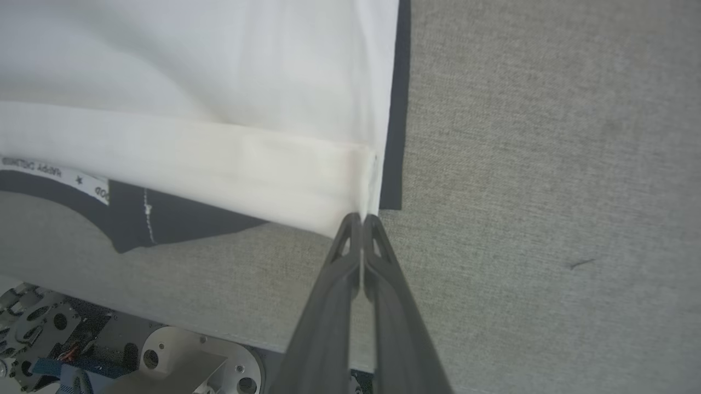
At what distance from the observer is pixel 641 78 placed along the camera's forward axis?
109mm

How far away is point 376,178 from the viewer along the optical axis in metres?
0.122

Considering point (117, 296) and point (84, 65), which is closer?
point (84, 65)

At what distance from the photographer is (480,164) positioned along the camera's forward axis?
0.120m

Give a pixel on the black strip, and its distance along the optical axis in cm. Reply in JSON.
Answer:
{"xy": [397, 98], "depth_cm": 12.0}

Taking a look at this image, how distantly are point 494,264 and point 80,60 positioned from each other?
24.4 centimetres

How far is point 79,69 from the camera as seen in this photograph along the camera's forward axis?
0.463 feet

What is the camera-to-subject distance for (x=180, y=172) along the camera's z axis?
0.453 feet

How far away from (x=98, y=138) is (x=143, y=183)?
35 mm

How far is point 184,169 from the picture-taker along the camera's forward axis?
0.451ft

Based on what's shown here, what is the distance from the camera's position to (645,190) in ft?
0.371

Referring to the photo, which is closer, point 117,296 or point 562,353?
point 562,353

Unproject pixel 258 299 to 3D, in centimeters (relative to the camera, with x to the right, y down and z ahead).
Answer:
(-5.1, 5.7, 15.0)

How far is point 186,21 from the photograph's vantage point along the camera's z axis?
12.7 centimetres

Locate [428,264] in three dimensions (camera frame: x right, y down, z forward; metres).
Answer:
(0.038, 0.033, 0.131)

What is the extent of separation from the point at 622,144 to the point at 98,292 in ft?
0.956

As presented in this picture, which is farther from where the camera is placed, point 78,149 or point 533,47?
point 78,149

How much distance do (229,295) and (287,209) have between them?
6.4 centimetres
